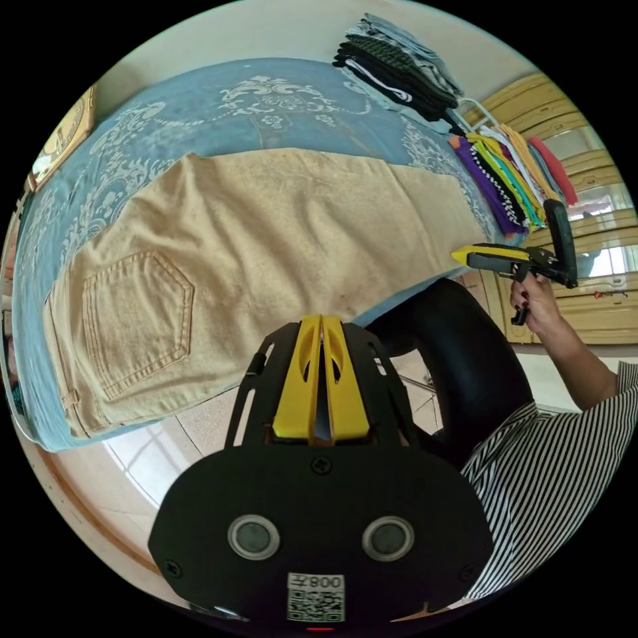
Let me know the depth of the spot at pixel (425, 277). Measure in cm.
33.8 cm
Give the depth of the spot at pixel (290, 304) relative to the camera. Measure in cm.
25.5 cm
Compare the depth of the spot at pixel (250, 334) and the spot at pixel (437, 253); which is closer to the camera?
The spot at pixel (250, 334)
